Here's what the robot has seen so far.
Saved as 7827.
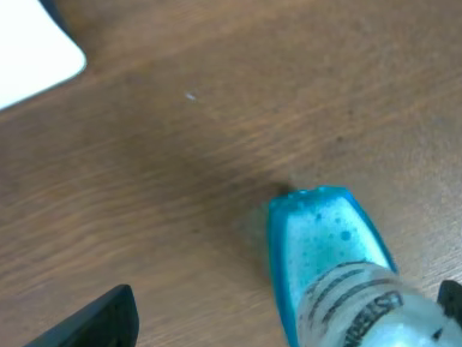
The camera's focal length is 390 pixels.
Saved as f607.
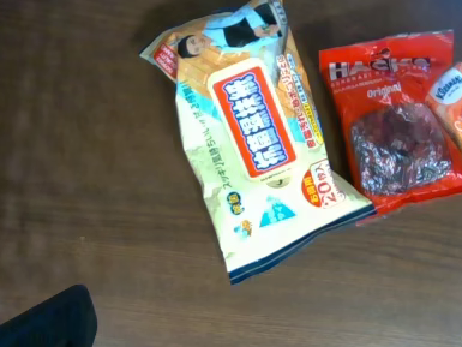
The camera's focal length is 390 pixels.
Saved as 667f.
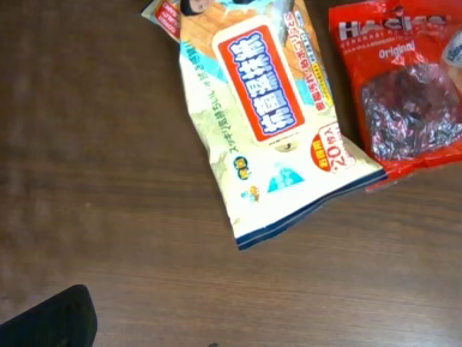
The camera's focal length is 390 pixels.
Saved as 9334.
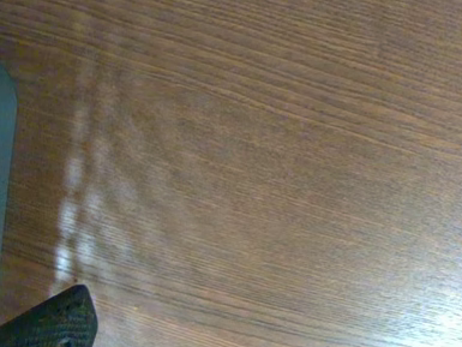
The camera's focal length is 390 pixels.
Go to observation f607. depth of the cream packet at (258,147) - 0.327 m
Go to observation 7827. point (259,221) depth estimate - 0.248 m
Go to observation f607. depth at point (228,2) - 0.367 m
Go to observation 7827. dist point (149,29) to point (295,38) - 0.096 m
